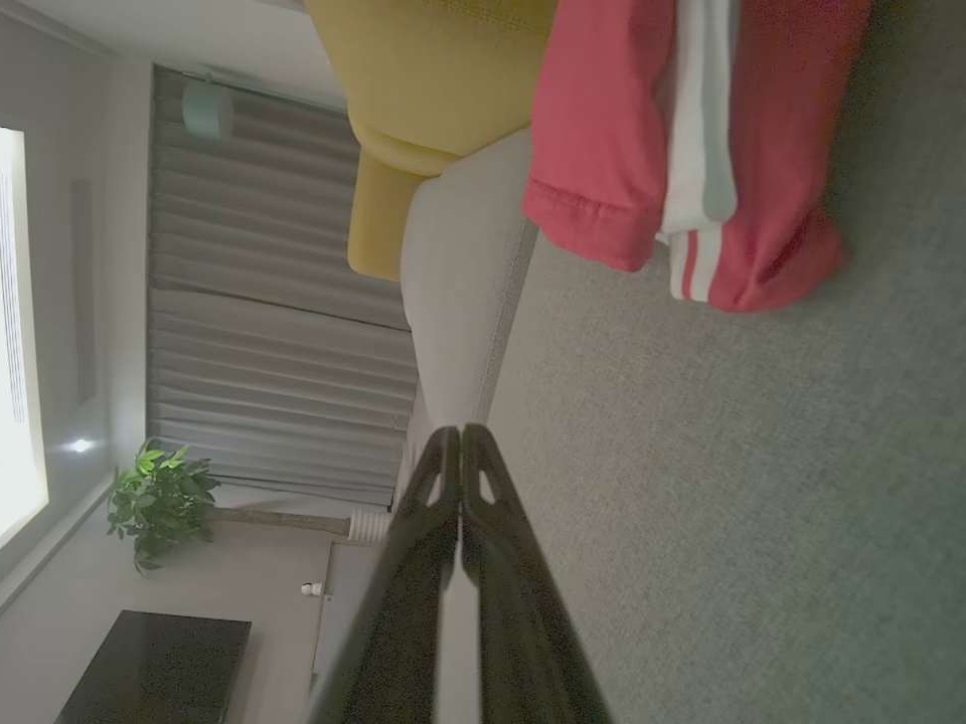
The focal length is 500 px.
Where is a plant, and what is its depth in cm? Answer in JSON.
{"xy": [157, 501], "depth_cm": 325.0}
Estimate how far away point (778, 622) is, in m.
0.141
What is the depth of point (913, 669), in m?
0.109
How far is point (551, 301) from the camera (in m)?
0.332
